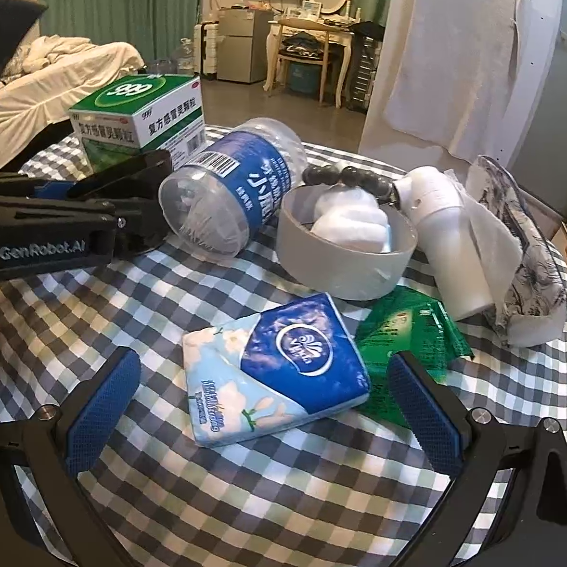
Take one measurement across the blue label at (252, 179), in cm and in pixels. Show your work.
Real size ≈ 5.0 cm
Opposite edges: (216, 141), (278, 206)
Size in pixels = √((278 - 216)² + (206 - 141)²) = 90 px
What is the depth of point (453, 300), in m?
0.16
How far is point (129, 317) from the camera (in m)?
0.15
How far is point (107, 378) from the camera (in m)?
0.08
